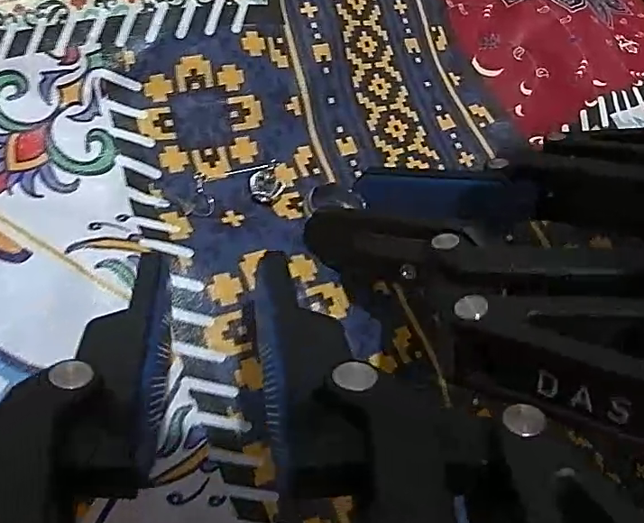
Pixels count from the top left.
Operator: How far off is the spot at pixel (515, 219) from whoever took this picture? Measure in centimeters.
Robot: 16.0 cm.
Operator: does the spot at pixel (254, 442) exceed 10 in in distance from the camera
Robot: No.
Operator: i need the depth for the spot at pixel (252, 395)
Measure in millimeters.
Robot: 145 mm.
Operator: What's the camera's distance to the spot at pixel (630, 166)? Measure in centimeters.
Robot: 14.3 cm.
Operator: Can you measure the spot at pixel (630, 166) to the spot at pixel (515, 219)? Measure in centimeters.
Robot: 3.9 cm.
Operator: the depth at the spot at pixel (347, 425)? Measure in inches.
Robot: 3.2 in.
